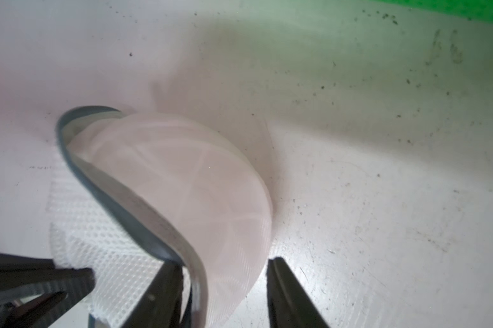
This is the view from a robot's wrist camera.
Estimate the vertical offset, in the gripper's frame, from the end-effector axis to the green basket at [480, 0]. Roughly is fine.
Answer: 10cm up.
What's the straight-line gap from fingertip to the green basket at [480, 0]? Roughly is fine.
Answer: 19cm.
